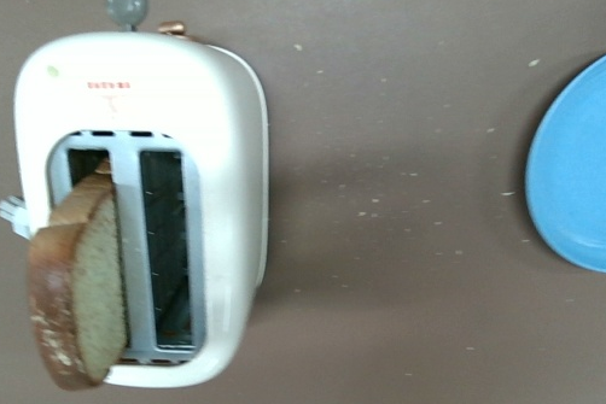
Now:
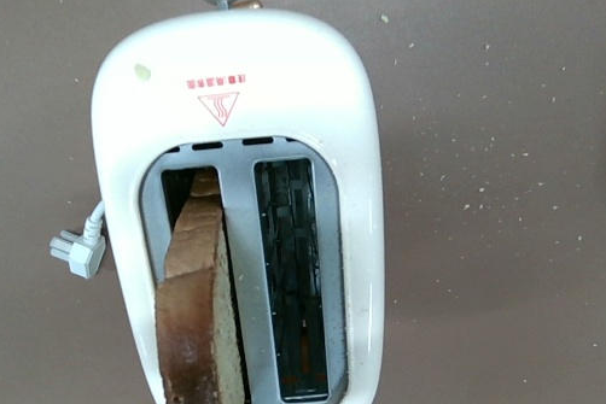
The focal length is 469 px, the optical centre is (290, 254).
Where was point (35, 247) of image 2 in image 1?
out of view
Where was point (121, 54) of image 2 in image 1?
[38, 56]
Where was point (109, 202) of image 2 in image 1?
[23, 168]
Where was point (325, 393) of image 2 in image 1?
[193, 345]
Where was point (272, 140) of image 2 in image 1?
[151, 134]
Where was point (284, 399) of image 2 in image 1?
[158, 346]
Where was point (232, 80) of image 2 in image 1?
[120, 85]
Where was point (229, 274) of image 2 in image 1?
[117, 237]
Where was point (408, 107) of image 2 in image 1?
[315, 123]
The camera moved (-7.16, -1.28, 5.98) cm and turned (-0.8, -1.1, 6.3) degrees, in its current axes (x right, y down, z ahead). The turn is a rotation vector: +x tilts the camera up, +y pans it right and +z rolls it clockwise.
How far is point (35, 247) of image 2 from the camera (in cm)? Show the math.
Match in image 1: out of view, so can't triangulate
Depth by eye ≈ 38.7 cm
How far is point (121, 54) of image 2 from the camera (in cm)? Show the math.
Match in image 1: (38, 56)
Lens distortion: small
Corrected for the turn = (38, 56) rotated by (0.8, 1.1, -6.3) degrees = (28, 79)
Parallax in x = 28 - 121 = -93 px
Pixels from centre = 28 - 290 = -262 px
Depth = (focal length * move right - pixels from centre * move ahead) / parallax = (469 * (-7.16) - (-262) * 5.98) / (-93) = (-3358.04 - (-1566.76)) / (-93) = -1791.28 / (-93) = 19.3 cm
